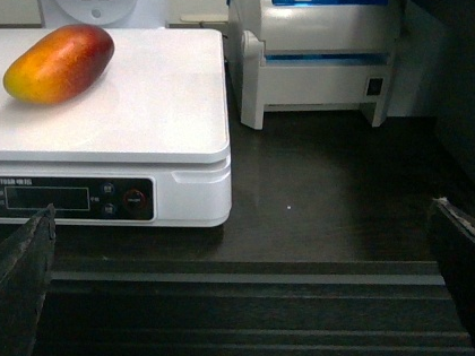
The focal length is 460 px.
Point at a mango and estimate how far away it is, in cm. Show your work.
Position in the image: (58, 69)
Opposite edges: (39, 40), (81, 92)
Size in the image = √((81 − 39)² + (92 − 40)²) = 67 px
Actual size ≈ 5.8 cm
Distance = focal length × actual size ÷ size in the image = 460 × 5.8 ÷ 67 = 39.8 cm
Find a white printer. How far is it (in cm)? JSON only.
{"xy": [312, 22], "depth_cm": 48.0}
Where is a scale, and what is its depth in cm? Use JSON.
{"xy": [23, 161], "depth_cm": 35.6}
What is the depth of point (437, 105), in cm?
54.0
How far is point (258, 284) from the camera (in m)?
0.387
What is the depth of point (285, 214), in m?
0.420
